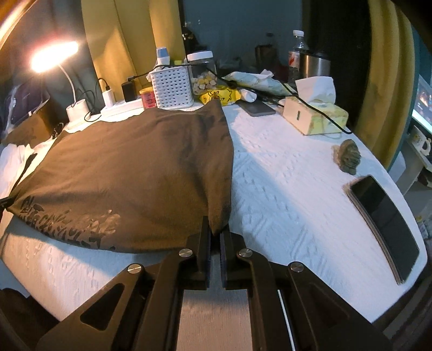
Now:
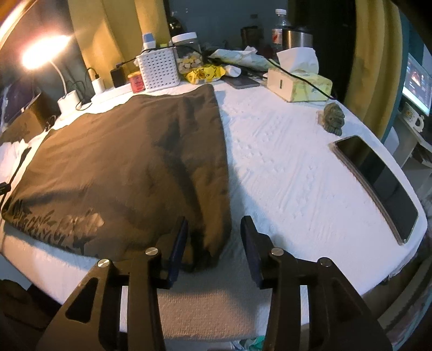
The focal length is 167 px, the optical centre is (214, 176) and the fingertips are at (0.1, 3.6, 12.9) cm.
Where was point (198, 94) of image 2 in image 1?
[210, 113]
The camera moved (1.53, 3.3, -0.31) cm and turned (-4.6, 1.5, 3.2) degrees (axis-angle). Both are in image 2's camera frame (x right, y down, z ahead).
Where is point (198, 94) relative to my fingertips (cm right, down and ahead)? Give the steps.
Same point in image 1: (210, 113)
Lens distortion: too large to triangulate
Estimated depth ≈ 29.9 cm
Right of the camera ≈ -3.0 cm
Down from the camera ≈ -16.0 cm
Offset = (right, down, depth) - fingertips = (-3.0, -16.0, 29.9) - (0.1, 3.6, 12.9) = (-3.1, -19.6, 17.0) cm
Is that point where the fingertips would close? no
